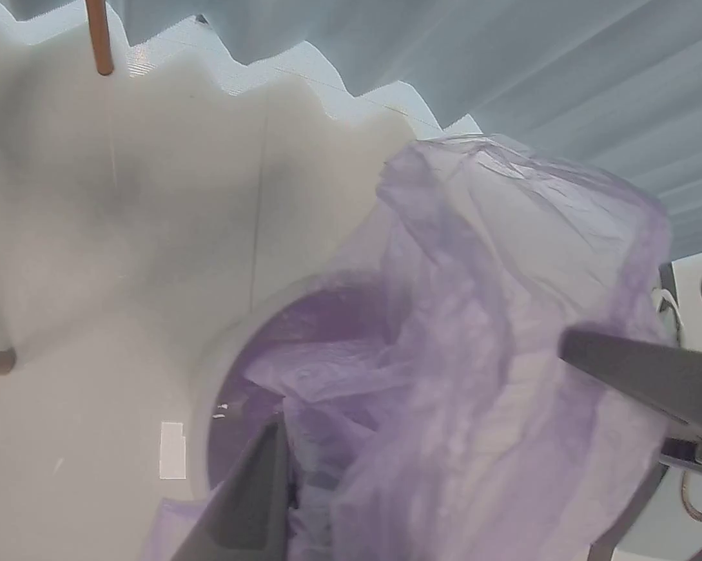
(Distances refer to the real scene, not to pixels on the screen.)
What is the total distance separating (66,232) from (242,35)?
36.1 centimetres

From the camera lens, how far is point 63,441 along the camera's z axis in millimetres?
274

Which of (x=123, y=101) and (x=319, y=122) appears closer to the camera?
(x=123, y=101)

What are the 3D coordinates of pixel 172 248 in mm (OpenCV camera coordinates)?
(-221, -38, 376)

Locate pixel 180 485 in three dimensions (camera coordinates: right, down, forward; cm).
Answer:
(-19.4, 25.6, 33.8)

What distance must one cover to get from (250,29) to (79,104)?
26.5 cm

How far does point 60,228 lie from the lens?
0.990 feet

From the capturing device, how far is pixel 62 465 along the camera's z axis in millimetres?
268

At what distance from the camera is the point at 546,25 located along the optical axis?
40.0 centimetres

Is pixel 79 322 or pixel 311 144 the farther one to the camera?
pixel 311 144

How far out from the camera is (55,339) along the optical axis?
286 mm

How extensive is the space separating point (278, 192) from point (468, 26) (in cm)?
40.7

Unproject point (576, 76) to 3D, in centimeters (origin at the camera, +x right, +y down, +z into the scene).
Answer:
(44.1, -36.1, 50.8)

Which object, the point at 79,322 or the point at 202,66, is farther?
the point at 202,66

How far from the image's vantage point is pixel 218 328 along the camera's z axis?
39.4cm

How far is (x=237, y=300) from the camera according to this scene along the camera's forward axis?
41.2 cm

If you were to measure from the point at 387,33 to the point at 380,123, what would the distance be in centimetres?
19.3

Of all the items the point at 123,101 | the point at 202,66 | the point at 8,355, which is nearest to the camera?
the point at 8,355

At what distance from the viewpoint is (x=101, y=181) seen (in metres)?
0.334

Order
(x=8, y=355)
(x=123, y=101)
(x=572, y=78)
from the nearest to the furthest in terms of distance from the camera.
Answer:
(x=8, y=355) < (x=123, y=101) < (x=572, y=78)

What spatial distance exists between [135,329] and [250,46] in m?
0.419

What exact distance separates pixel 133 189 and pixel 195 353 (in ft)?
0.744

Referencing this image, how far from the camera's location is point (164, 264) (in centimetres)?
36.8
